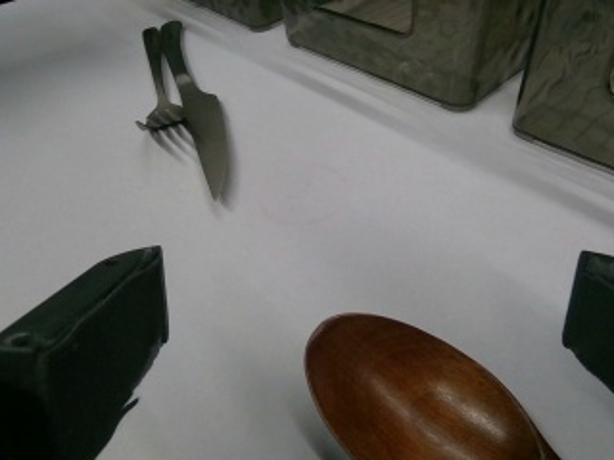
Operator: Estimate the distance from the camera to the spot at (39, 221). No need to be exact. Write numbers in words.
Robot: Twenty centimetres.
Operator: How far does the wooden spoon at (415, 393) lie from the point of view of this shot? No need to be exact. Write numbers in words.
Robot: Eleven centimetres.
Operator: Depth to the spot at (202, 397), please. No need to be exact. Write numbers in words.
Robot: Thirteen centimetres.
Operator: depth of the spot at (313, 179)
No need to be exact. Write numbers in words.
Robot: Nineteen centimetres.
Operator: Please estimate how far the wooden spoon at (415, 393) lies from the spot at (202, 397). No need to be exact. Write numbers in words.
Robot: Seven centimetres.
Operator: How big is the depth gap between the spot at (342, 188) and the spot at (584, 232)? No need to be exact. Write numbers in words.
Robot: Four centimetres.
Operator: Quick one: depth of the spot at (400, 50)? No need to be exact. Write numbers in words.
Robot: Twenty-two centimetres.
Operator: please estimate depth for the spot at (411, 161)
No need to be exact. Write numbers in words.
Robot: Nineteen centimetres.
